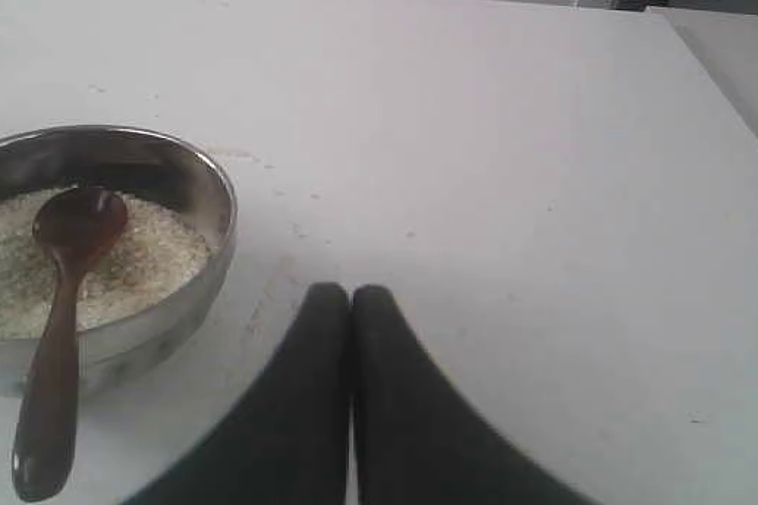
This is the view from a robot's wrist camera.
Query: Seen from the wrist camera, if the spoon handle at (44, 441) were carried over to a box held by the gripper, which way would the spoon handle at (44, 441) move, right or left?
Result: right
Query: Would nudging the spoon handle at (44, 441) a little to the right in the camera's view make the gap between the spoon handle at (44, 441) and the gripper smaller or larger?
Result: smaller
